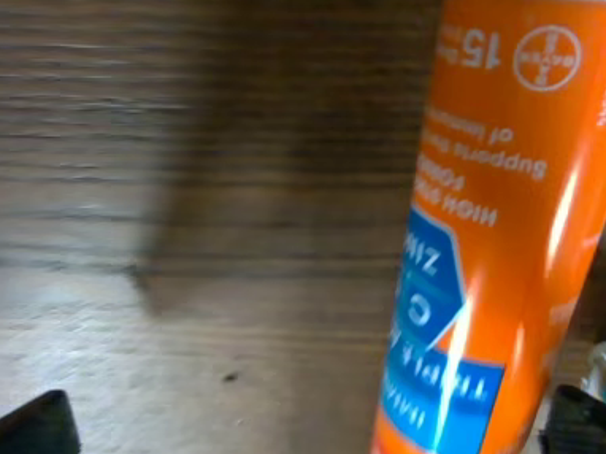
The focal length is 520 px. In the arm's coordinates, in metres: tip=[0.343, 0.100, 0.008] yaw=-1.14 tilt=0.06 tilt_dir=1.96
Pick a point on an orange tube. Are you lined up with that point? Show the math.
Orange tube: at (548, 57)
Spot straight below the gripper: (318, 347)
Error right in the image ≈ 0.026 m
Error up in the image ≈ 0.065 m
Image right, in the arm's axes = (cos(yaw), sin(yaw)) = (cos(-1.14), sin(-1.14)) = (0.418, -0.909)
Image up, in the arm's axes = (-sin(yaw), cos(yaw)) = (0.909, 0.418)
Move = error right × image right + error up × image up = 0.026 × (0.418, -0.909) + 0.065 × (0.909, 0.418) = (0.070, 0.004) m
New position = tip + move = (0.343, 0.100) + (0.070, 0.004) = (0.413, 0.104) m
Length of the move = √(0.070² + 0.004²) = 0.070 m
Lined up (within 0.02 m)? 0.070 ≥ 0.02, so no
